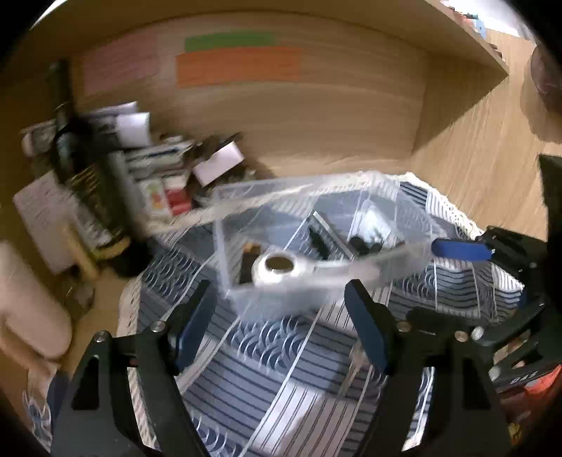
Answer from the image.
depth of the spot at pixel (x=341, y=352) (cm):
18.2
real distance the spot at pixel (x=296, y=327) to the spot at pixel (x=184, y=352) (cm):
15.6
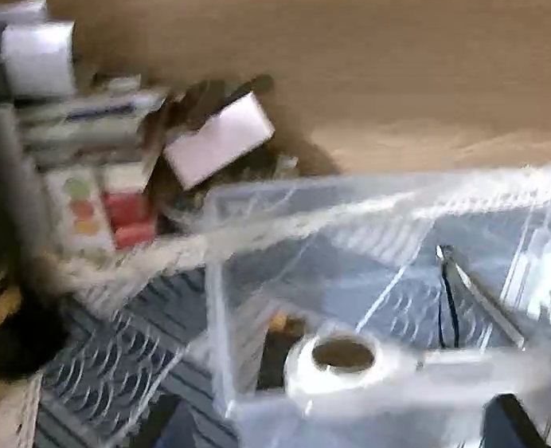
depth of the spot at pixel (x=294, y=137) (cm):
41.8
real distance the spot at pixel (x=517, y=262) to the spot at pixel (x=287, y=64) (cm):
23.9
